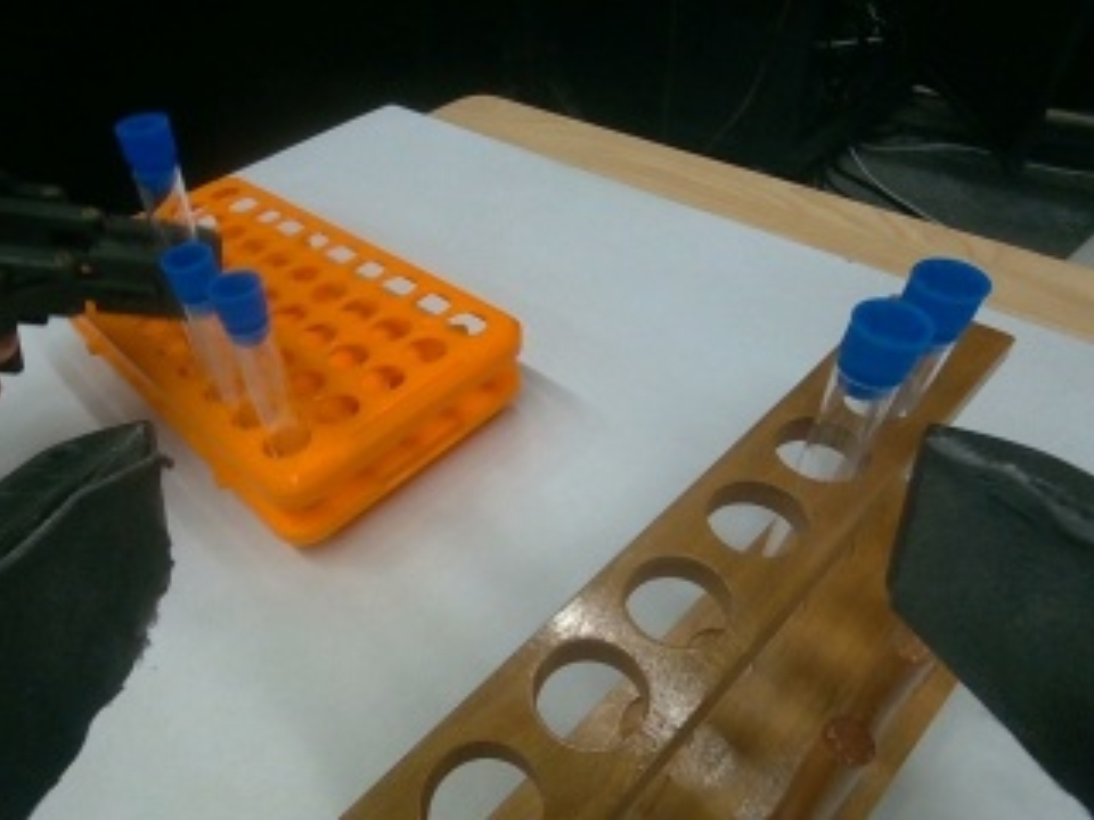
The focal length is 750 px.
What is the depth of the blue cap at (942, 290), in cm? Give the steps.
Physical size ~ 1.7 cm
Edge pixels: (917, 265), (970, 318)
Size in the image = sqrt((970 - 917)**2 + (318 - 265)**2) = 75 px
Distance from the camera = focal length * physical size / size in the image = 750 * 1.7 / 75 = 17.0 cm
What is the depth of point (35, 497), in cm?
6.9
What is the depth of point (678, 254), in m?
0.41
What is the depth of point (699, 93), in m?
1.45
